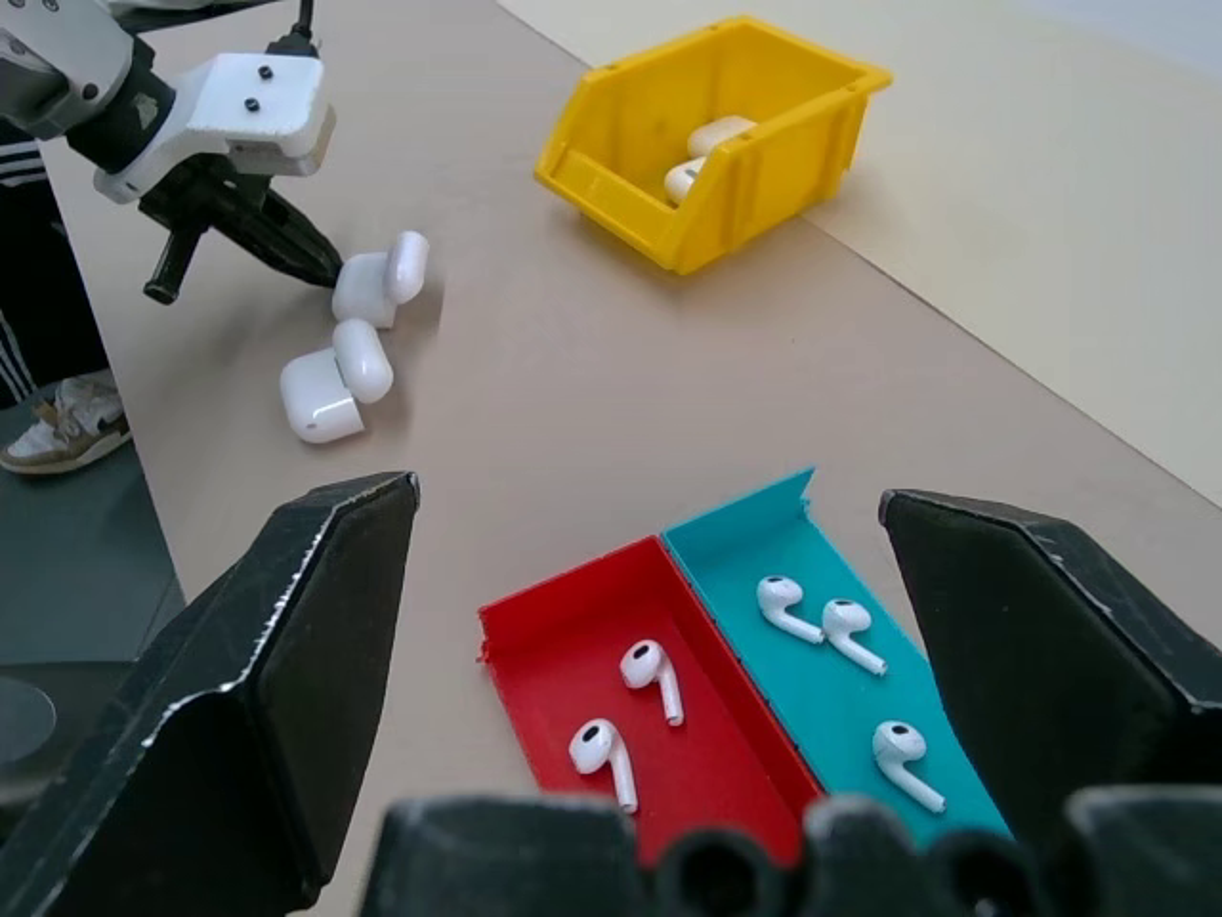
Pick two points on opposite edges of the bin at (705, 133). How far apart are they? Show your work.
Physical size ≈ 15.9 cm
Endpoints: (587, 75), (830, 196)
Size in pixels = √((830 - 587)² + (196 - 75)²) = 271 px
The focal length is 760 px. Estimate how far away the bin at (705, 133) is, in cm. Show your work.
Depth = focal length · physical size / size in pixels = 760 · 15.9 / 271 = 44.6 cm
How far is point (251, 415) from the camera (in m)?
0.359
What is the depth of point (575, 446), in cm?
34.3
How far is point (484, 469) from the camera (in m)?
0.335
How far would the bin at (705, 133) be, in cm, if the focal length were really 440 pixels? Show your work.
Depth = focal length · physical size / size in pixels = 440 · 15.9 / 271 = 25.8 cm
